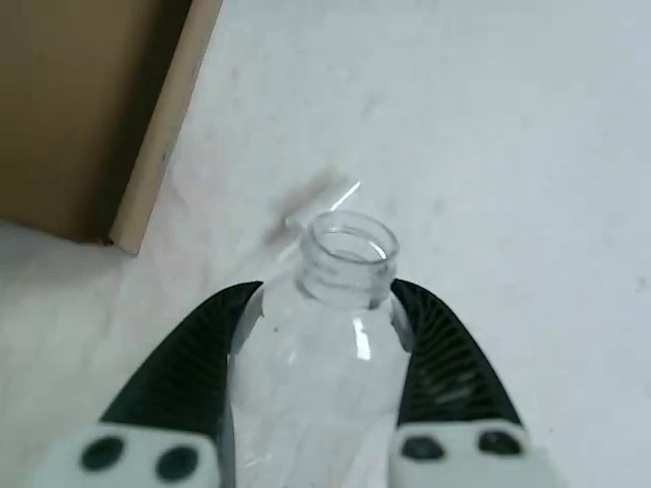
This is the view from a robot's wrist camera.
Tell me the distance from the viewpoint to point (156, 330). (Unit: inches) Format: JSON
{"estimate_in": 9.3}
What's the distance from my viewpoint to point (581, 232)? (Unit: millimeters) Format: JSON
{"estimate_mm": 329}
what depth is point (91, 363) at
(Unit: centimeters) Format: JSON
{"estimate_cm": 22.5}
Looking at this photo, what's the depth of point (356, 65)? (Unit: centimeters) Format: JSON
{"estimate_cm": 30.0}
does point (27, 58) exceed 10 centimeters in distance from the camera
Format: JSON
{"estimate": true}
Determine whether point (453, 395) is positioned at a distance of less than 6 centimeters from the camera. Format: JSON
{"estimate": false}
